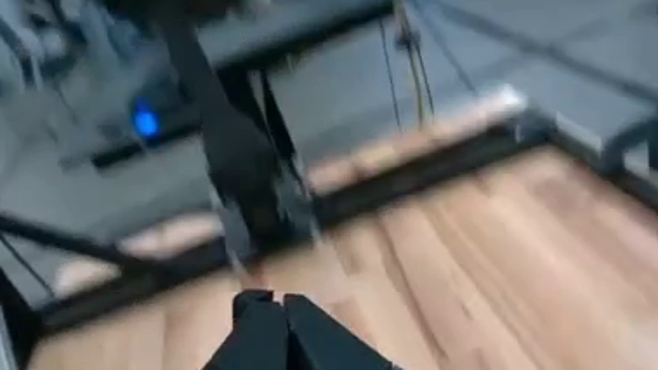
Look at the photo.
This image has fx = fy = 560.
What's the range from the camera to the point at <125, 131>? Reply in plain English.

The estimated depth of the point at <125, 131> from the camera is 46.3 inches.

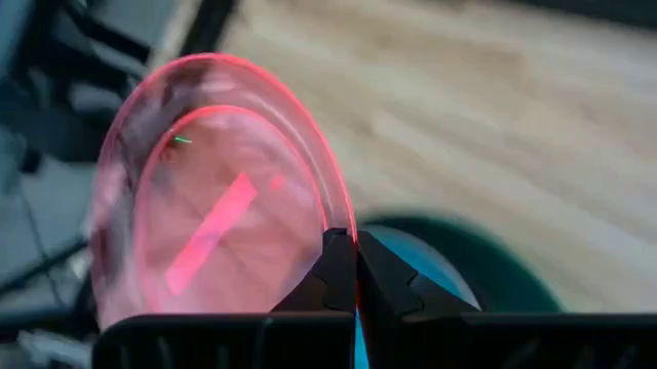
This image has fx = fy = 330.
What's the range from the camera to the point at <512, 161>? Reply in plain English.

The estimated depth of the point at <512, 161> from the camera is 11.9 inches.

